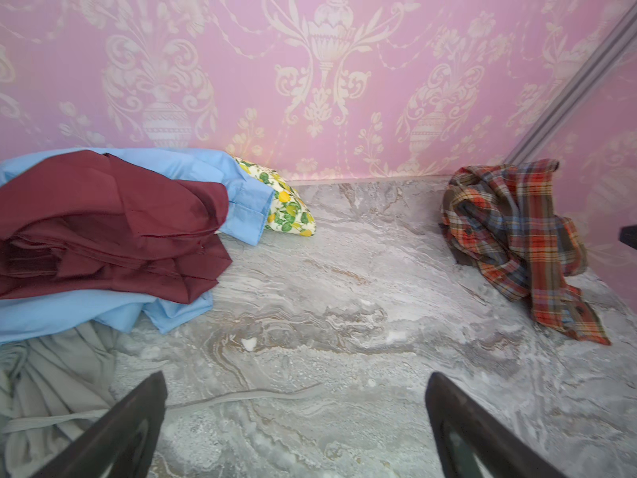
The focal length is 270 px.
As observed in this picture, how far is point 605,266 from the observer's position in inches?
26.01

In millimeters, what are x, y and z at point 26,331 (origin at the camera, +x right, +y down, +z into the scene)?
(-307, 90, 256)

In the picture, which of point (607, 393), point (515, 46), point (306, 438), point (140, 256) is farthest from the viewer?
point (515, 46)

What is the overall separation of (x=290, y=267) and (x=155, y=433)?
38.2 cm

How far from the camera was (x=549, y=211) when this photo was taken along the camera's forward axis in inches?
20.00

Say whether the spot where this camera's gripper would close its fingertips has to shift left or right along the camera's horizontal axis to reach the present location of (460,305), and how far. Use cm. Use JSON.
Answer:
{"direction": "right", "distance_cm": 25.6}

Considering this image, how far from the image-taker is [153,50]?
38.0cm

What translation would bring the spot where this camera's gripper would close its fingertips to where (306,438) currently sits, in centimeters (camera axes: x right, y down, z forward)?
(-0.7, 17.4, 23.0)

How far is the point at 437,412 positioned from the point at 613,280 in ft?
2.70

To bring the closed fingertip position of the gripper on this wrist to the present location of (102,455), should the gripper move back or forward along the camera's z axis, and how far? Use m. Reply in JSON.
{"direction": "back", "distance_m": 0.033}

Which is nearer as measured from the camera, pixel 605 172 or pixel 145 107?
pixel 145 107

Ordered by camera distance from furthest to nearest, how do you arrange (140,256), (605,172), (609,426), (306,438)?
(605,172) > (609,426) > (140,256) > (306,438)

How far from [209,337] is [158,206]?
0.595ft

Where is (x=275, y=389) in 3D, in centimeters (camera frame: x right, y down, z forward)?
(-5.8, 18.3, 34.9)

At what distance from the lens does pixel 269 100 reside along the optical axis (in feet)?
1.59

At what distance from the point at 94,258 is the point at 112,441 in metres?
0.34

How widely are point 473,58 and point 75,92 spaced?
2.322 ft

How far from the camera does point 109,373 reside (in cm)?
30.9

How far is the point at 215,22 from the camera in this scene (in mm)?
380

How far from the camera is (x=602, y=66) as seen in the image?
0.61 metres

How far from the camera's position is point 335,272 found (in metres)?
0.48

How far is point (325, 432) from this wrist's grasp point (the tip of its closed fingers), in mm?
294

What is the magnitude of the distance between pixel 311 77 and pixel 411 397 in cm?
50.2

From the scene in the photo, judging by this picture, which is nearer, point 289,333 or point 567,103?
point 289,333

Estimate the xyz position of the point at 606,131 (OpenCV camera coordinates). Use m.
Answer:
(0.621, -0.219, 0.636)

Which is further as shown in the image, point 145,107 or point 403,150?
point 403,150

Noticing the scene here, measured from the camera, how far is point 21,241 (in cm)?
27.0
